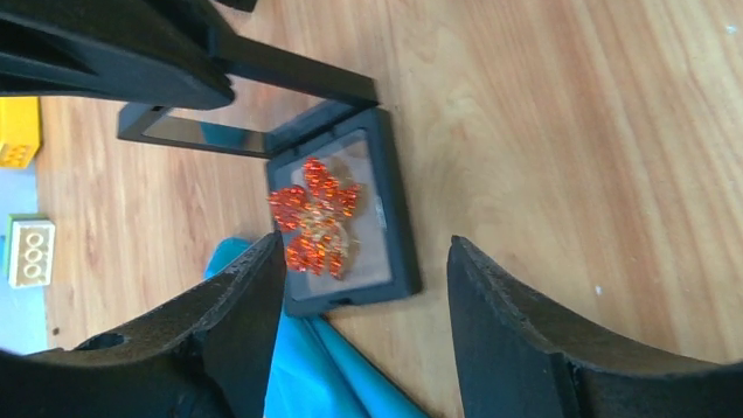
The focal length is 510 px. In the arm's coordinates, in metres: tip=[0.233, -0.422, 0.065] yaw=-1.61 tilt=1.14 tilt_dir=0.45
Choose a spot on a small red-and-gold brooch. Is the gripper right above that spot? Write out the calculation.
Small red-and-gold brooch: at (316, 209)
Spot straight below the gripper: (462, 239)
Error right in the image ≈ -0.046 m
Error up in the image ≈ 0.009 m
Image right, in the arm's axes = (cos(yaw), sin(yaw)) = (cos(-1.61), sin(-1.61)) = (-0.039, -0.999)
Image up, in the arm's axes = (-sin(yaw), cos(yaw)) = (0.999, -0.039)
Move = error right × image right + error up × image up = -0.046 × (-0.039, -0.999) + 0.009 × (0.999, -0.039) = (0.011, 0.046) m
New position = tip + move = (0.233, -0.422) + (0.011, 0.046) = (0.244, -0.376) m
Distance to move = √(0.011² + 0.046²) = 0.047 m
Lined up (within 0.02 m)? 0.047 ≥ 0.02, so no
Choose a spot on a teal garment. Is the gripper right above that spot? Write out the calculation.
Teal garment: at (339, 413)
Spot straight below the gripper: (462, 239)
Error right in the image ≈ -0.043 m
Error up in the image ≈ -0.071 m
Image right, in the arm's axes = (cos(yaw), sin(yaw)) = (cos(-1.61), sin(-1.61)) = (-0.039, -0.999)
Image up, in the arm's axes = (-sin(yaw), cos(yaw)) = (0.999, -0.039)
Move = error right × image right + error up × image up = -0.043 × (-0.039, -0.999) + (-0.071) × (0.999, -0.039) = (-0.069, 0.046) m
New position = tip + move = (0.233, -0.422) + (-0.069, 0.046) = (0.164, -0.376) m
Distance to move = √((-0.069)² + 0.046²) = 0.083 m
Lined up (within 0.02 m)? 0.083 ≥ 0.02, so no
